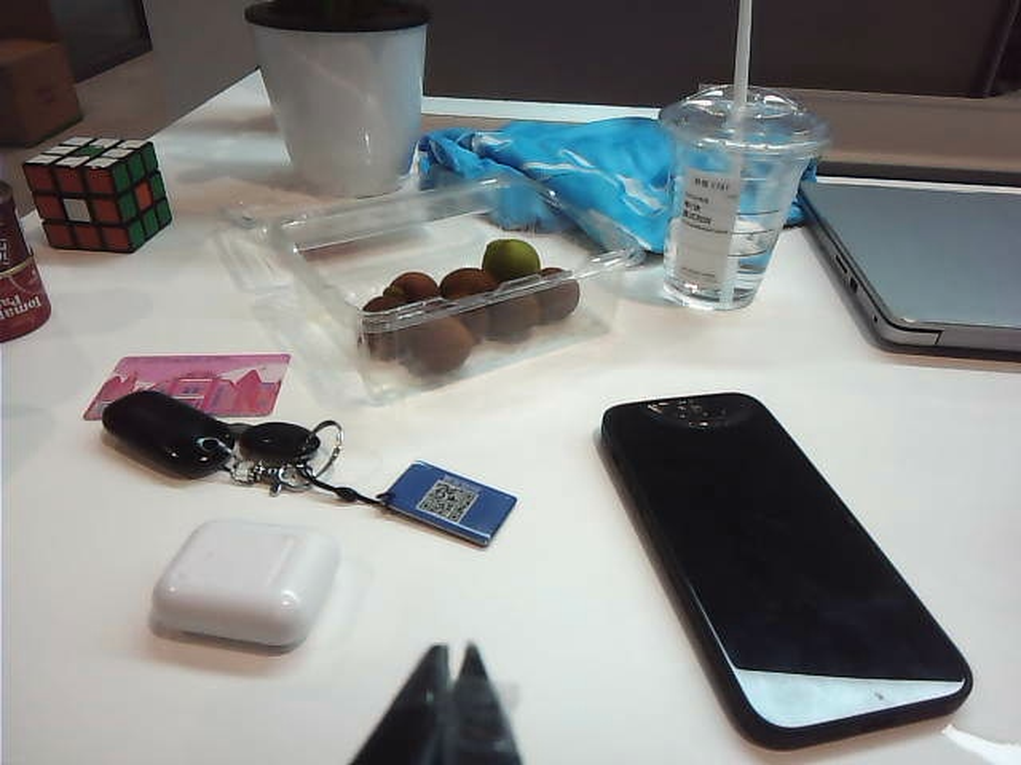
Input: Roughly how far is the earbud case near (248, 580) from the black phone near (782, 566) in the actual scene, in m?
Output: 0.188 metres
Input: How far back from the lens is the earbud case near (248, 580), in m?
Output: 0.240 metres
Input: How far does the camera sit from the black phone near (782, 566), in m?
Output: 0.267 metres
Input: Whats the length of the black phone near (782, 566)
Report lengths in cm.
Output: 16.3 centimetres
